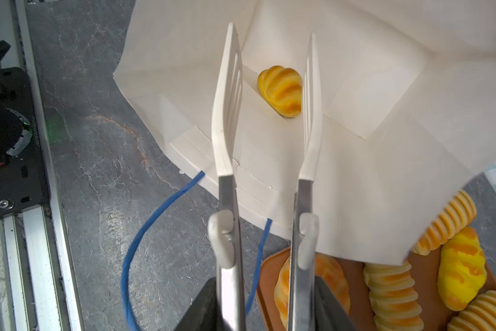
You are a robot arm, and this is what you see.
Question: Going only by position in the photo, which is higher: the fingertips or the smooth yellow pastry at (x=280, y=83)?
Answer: the smooth yellow pastry at (x=280, y=83)

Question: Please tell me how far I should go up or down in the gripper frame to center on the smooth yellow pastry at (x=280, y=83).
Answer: up 54 millimetres

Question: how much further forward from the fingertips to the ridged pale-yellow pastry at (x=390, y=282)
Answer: around 133 millimetres

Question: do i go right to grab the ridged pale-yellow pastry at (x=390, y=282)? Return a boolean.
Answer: true

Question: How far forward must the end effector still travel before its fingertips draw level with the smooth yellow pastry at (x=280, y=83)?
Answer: around 276 millimetres

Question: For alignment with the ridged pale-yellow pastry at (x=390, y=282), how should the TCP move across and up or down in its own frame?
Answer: right 174 millimetres and down 172 millimetres

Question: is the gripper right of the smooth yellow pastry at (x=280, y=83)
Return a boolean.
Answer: false

